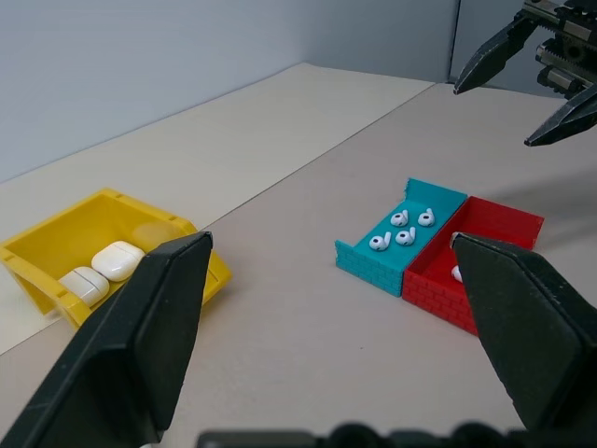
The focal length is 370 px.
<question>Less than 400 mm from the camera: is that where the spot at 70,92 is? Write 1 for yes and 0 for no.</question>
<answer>0</answer>
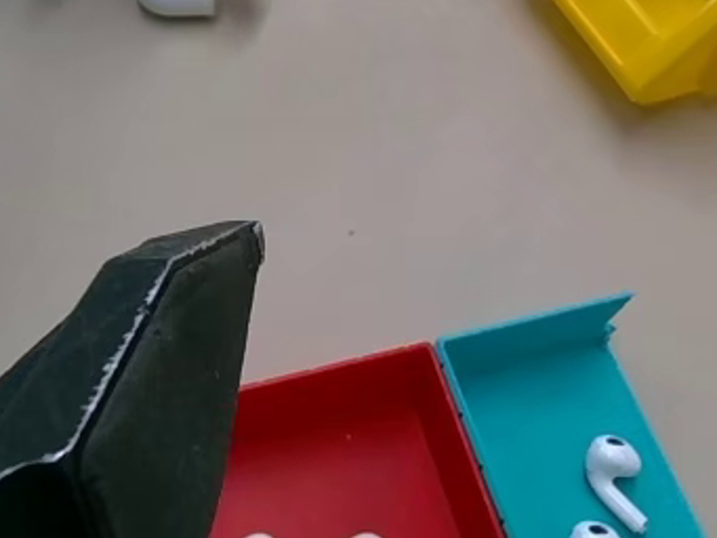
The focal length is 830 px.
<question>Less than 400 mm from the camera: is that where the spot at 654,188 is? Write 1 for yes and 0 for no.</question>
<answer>1</answer>
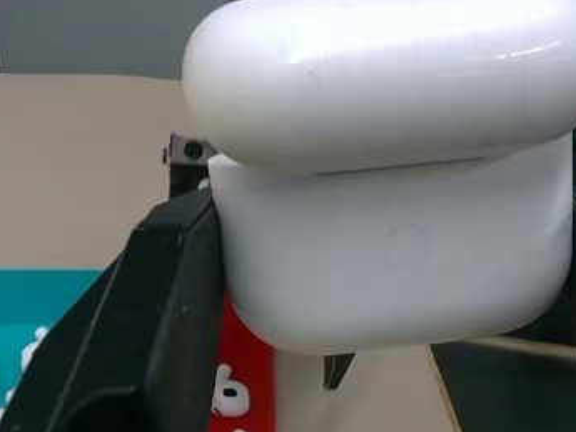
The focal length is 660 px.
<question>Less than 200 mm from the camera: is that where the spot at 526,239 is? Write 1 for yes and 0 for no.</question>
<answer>1</answer>
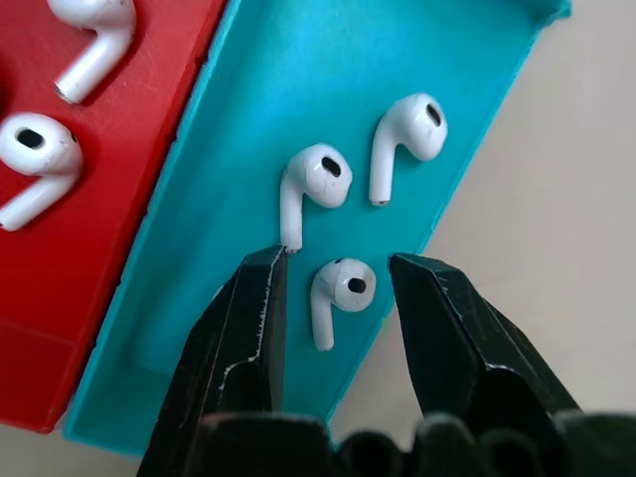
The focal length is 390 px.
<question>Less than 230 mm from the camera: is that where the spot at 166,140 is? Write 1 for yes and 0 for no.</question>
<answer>1</answer>
